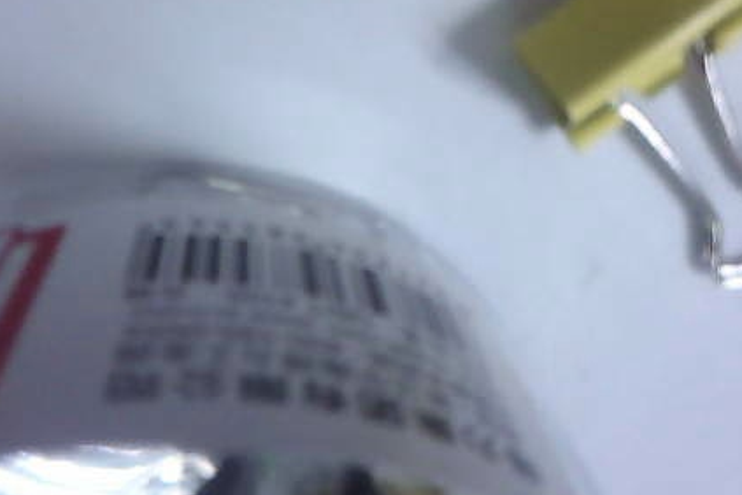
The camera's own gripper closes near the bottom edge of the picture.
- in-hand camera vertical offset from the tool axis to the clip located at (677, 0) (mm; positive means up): +55
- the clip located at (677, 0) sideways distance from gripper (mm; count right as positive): +39
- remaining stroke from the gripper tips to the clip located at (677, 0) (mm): 13
